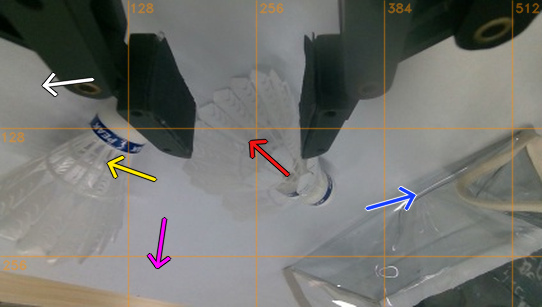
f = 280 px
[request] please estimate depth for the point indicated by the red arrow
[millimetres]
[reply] 170
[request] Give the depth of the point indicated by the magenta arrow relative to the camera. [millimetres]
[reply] 247
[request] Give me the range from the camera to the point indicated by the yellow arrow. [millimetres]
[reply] 133
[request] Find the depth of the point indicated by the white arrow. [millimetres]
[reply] 131
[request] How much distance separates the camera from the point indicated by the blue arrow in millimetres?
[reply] 242
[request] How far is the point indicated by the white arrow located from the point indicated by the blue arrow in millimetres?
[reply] 266
